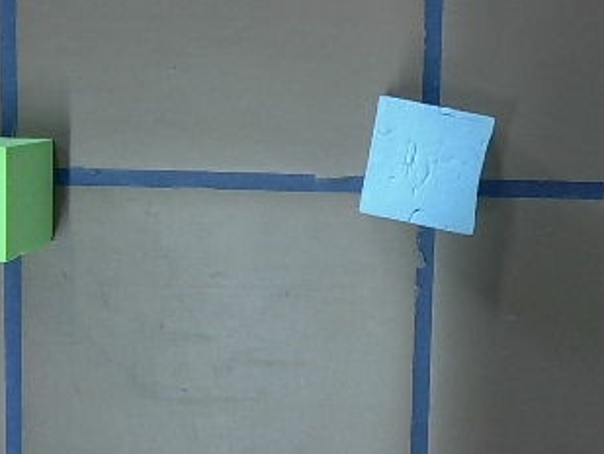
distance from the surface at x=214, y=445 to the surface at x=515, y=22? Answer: approximately 29.7cm
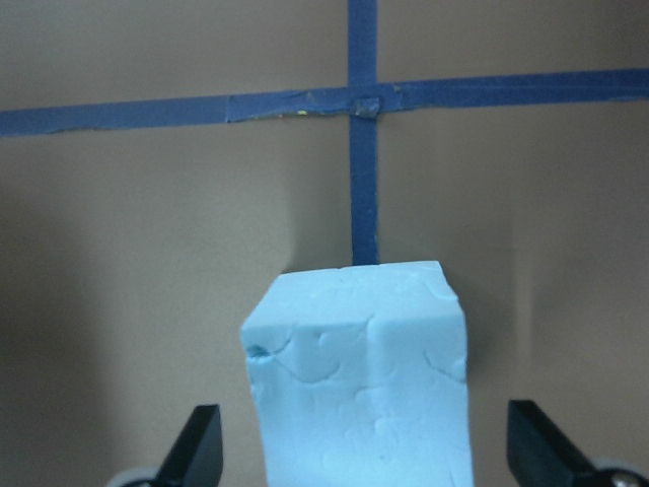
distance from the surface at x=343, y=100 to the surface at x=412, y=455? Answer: approximately 11.6cm
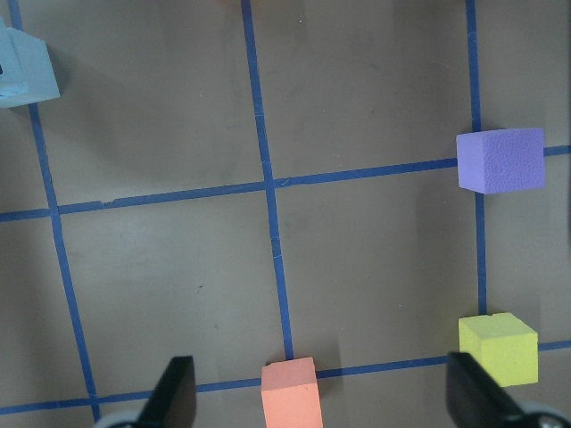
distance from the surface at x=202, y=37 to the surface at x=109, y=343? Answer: approximately 36.6cm
